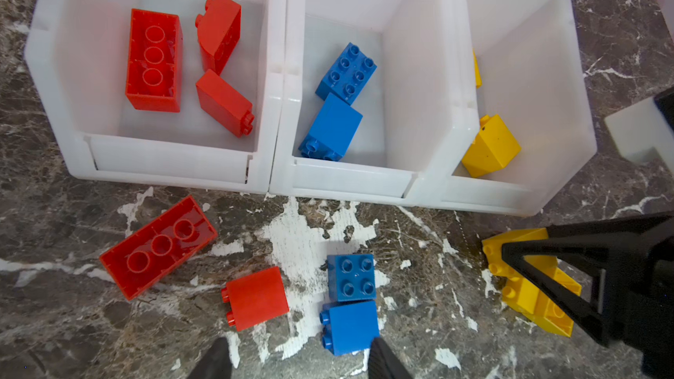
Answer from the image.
To open up the sideways distance to the blue lego at (350, 326), should the arm shift right or left as seen by the wrist camera?

left

In a left-right mirrored copy of the photo, which side of the red oblong lego at (157, 246) is the blue lego at (350, 326) on, right or left?

left

If a loop walks image rows from top to bottom, which of the blue lego at (350, 326) or the red oblong lego at (157, 246) does it hit last?

the blue lego

